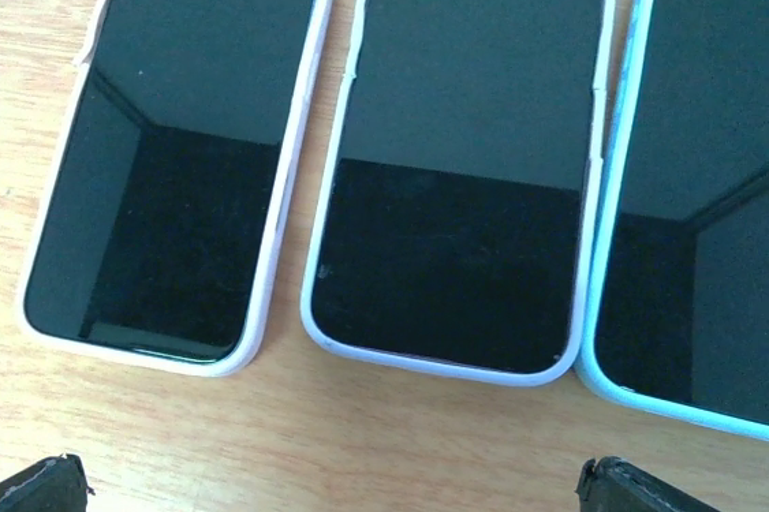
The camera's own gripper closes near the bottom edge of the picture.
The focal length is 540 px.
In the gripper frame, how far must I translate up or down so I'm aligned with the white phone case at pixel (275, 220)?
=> 2.5cm up
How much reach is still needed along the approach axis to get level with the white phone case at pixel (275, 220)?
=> 7.7cm
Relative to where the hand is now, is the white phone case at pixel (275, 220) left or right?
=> left
